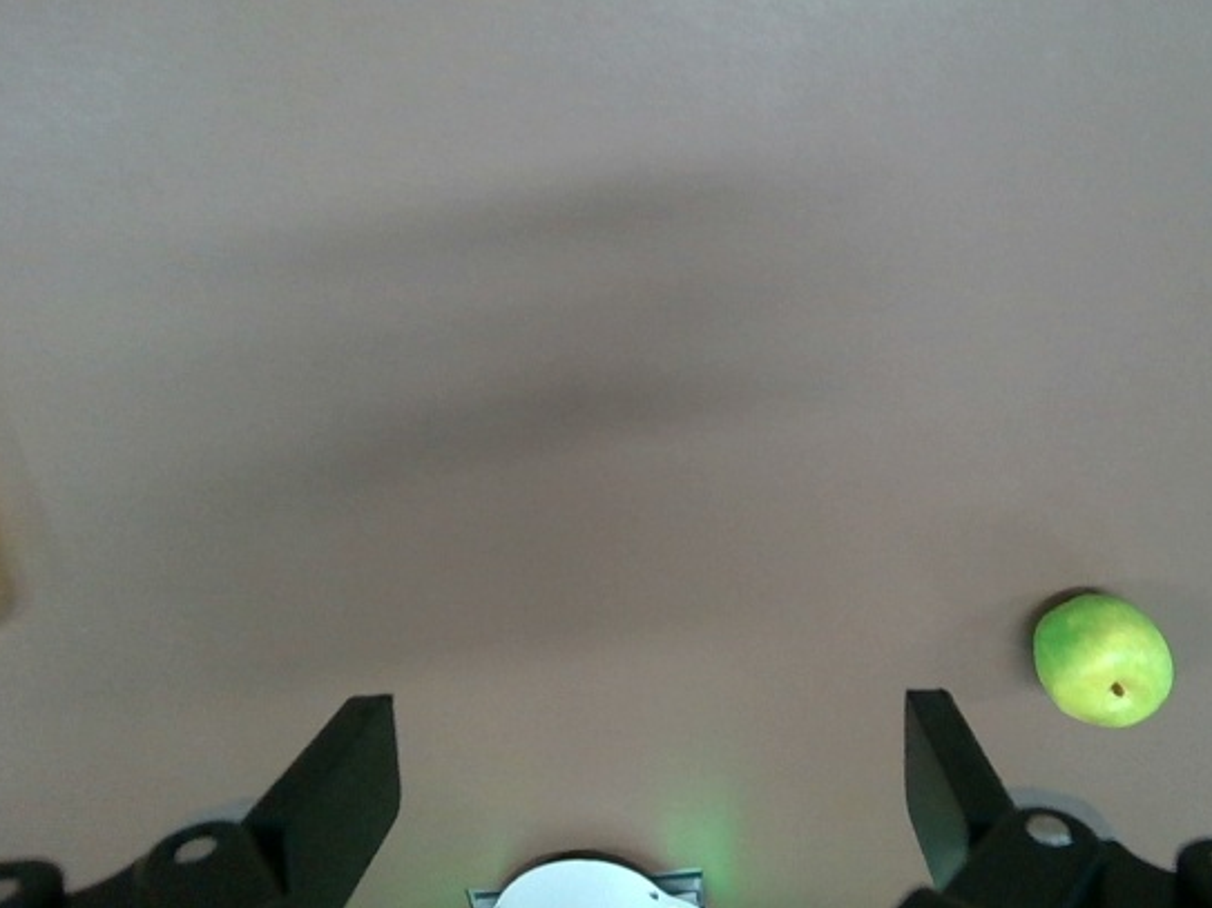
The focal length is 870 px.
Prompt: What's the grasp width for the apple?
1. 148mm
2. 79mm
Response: 2. 79mm

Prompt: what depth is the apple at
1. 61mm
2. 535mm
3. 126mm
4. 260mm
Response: 2. 535mm

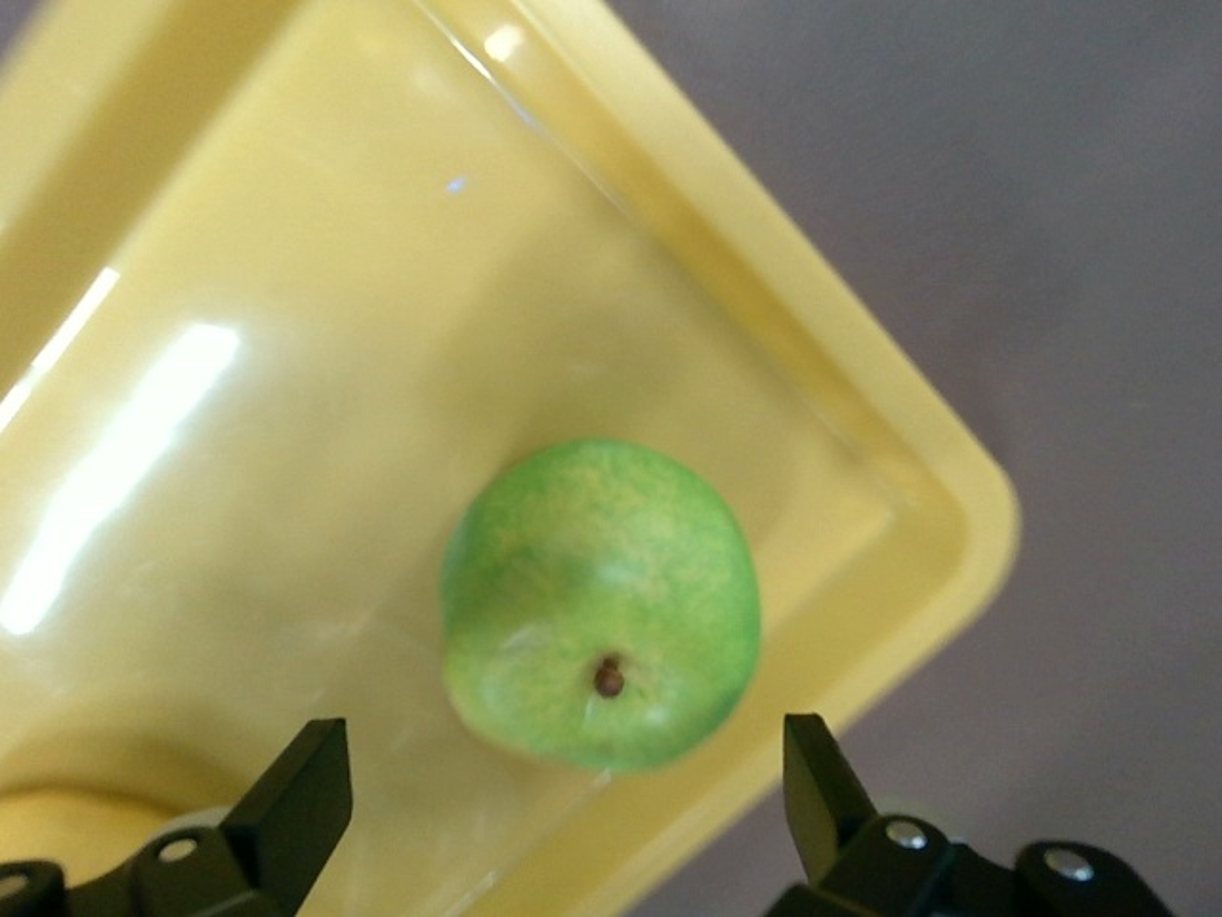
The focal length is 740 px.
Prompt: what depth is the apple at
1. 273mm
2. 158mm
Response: 2. 158mm

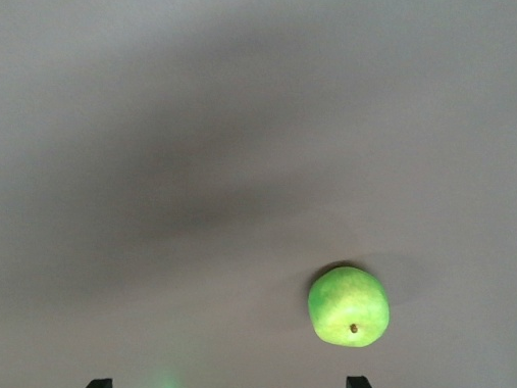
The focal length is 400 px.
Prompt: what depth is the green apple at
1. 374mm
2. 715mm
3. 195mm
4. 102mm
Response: 1. 374mm

